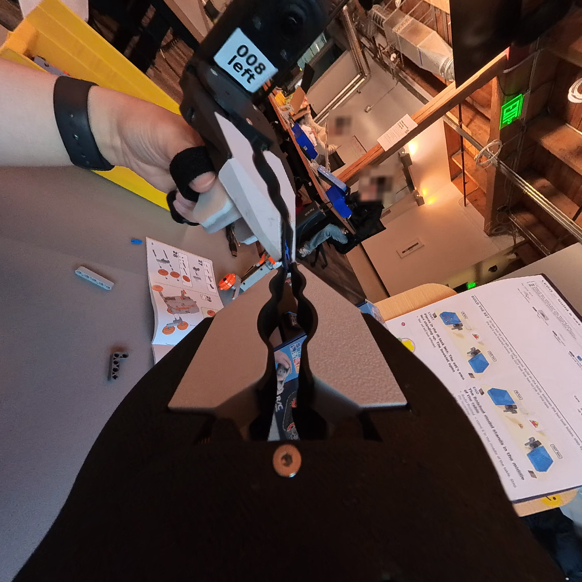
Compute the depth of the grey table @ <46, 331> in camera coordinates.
24 cm
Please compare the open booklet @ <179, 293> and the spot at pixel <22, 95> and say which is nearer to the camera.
The spot at pixel <22, 95>
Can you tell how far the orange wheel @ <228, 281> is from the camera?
45 cm
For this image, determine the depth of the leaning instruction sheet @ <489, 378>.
38 cm
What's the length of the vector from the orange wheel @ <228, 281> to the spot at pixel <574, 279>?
477 cm
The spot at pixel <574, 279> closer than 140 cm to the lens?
Nope
